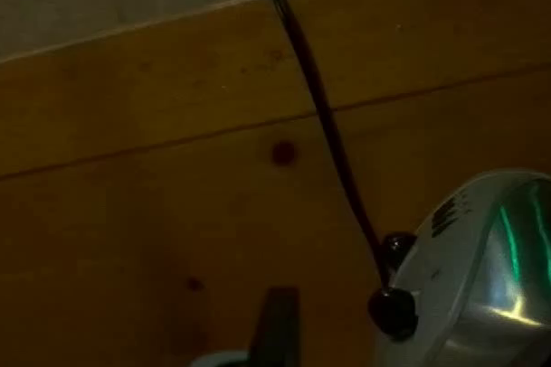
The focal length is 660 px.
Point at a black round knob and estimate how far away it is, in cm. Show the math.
Pixel: (390, 303)
Endpoints: (388, 288), (397, 341)
Size in pixels = sqrt((397 - 388)**2 + (341 - 288)**2) = 54 px
Physical size ~ 2.5 cm
Depth = focal length * physical size / size in pixels = 660 * 2.5 / 54 = 30.6 cm
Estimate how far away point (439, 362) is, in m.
0.283
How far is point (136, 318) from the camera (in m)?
0.509
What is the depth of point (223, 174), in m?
0.467
